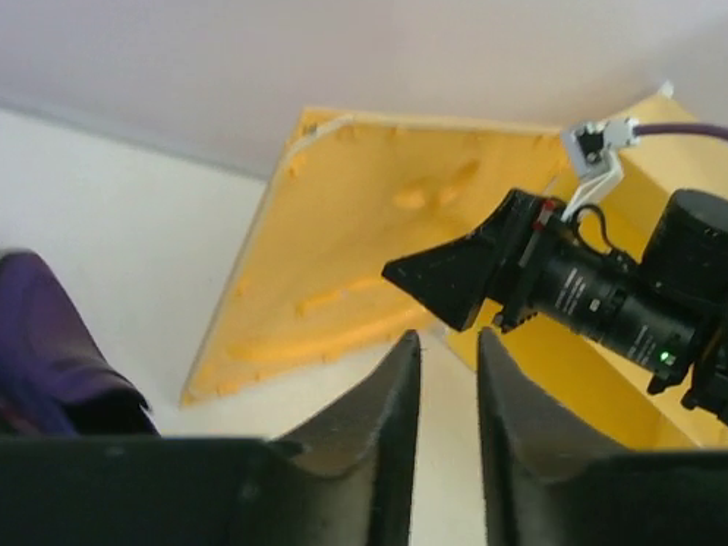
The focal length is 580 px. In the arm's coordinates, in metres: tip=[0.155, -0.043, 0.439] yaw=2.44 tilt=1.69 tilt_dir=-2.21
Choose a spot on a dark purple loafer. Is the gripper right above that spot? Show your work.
Dark purple loafer: pixel (43, 366)
Going straight down, the gripper lands: below the image
Error right in the image ≈ -0.156 m
Error up in the image ≈ 0.166 m
Image right, in the arm's axes = (cos(yaw), sin(yaw)) = (cos(2.44), sin(2.44)) = (-0.764, 0.645)
Image up, in the arm's axes = (-sin(yaw), cos(yaw)) = (-0.645, -0.764)
Move = error right · image right + error up · image up = -0.156 · (-0.764, 0.645) + 0.166 · (-0.645, -0.764) = (0.012, -0.227) m
New position = tip + move = (0.155, -0.043) + (0.012, -0.227) = (0.167, -0.270) m
Length of the move = √(0.012² + (-0.227)²) = 0.227 m
Lined up (within 0.02 m)? 0.227 ≥ 0.02, so no
